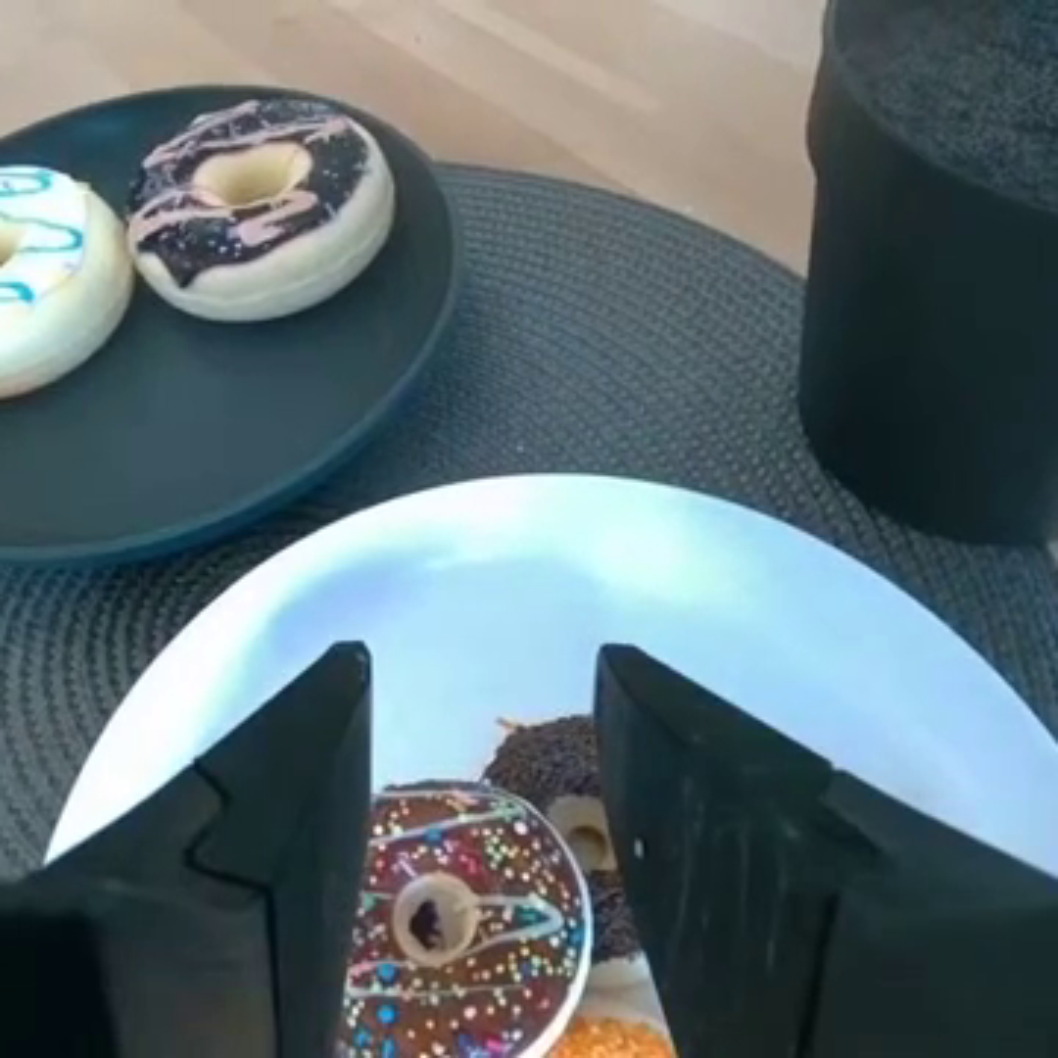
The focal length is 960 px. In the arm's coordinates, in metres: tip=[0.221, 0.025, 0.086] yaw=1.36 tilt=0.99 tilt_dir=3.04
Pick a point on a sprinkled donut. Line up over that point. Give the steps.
Sprinkled donut: at (456, 918)
Spot straight below the gripper: (531, 844)
Error right in the picture ≈ -0.013 m
Error up in the picture ≈ -0.010 m
Picture right, in the arm's axes = (cos(yaw), sin(yaw)) = (cos(1.36), sin(1.36)) = (0.209, 0.978)
Picture up, in the arm's axes = (-sin(yaw), cos(yaw)) = (-0.978, 0.209)
Move = error right × picture right + error up × picture up = -0.013 × (0.209, 0.978) + (-0.010) × (-0.978, 0.209) = (0.007, -0.015) m
Target = tip + move = (0.221, 0.025) + (0.007, -0.015) = (0.228, 0.010) m
Distance to move = √(0.007² + (-0.015)²) = 0.017 m
Already lined up (within 0.02 m)? 0.017 < 0.02, so yes
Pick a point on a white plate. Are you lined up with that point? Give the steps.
White plate: at (706, 601)
Spot straight below the gripper: (531, 844)
Error right in the picture ≈ 0.043 m
Error up in the picture ≈ 0.065 m
Picture right, in the arm's axes = (cos(yaw), sin(yaw)) = (cos(1.36), sin(1.36)) = (0.209, 0.978)
Picture up, in the arm's axes = (-sin(yaw), cos(yaw)) = (-0.978, 0.209)
Move = error right × picture right + error up × picture up = 0.043 × (0.209, 0.978) + 0.065 × (-0.978, 0.209) = (-0.055, 0.056) m
Target = tip + move = (0.221, 0.025) + (-0.055, 0.056) = (0.166, 0.081) m
Distance to move = √((-0.055)² + 0.056²) = 0.078 m
Lined up (within 0.02 m)? 0.078 ≥ 0.02, so no
